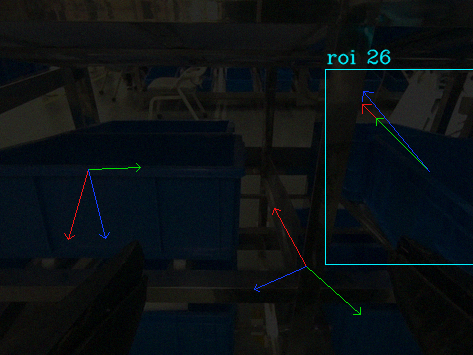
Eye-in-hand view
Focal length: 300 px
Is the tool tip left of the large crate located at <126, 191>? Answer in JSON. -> {"result": false}
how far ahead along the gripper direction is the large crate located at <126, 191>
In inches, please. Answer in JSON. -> {"result_in": 12.7}
